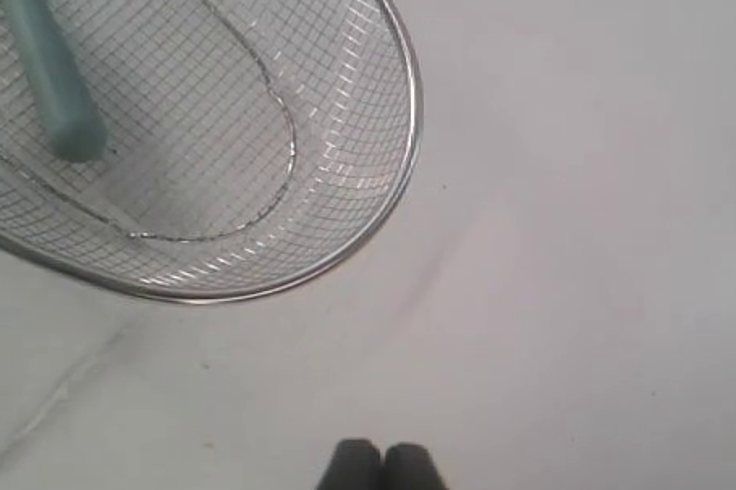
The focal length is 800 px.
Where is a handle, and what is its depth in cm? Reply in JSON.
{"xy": [78, 135], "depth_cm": 34.5}
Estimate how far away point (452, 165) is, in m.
0.42
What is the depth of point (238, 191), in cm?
38.7
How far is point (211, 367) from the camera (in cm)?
35.8
